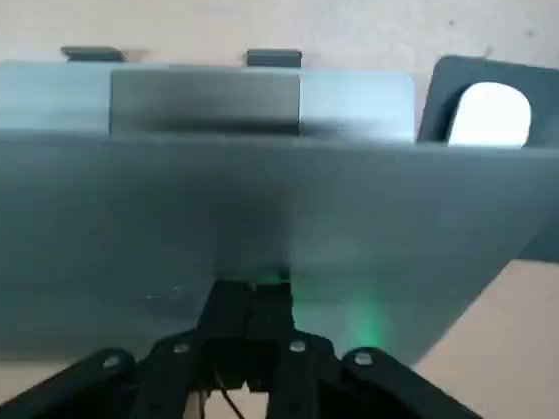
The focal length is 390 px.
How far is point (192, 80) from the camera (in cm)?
28.6
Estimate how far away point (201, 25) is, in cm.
29.7
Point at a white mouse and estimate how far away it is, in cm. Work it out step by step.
Pixel: (494, 111)
Edge pixels: (455, 113), (530, 115)
Apparent size = sqrt((530 - 455)^2 + (115 - 113)^2) = 75 px
Real size ≈ 5.9 cm
Depth = focal length * real size / apparent size = 390 * 5.9 / 75 = 30.7 cm
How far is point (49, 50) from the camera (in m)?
0.302
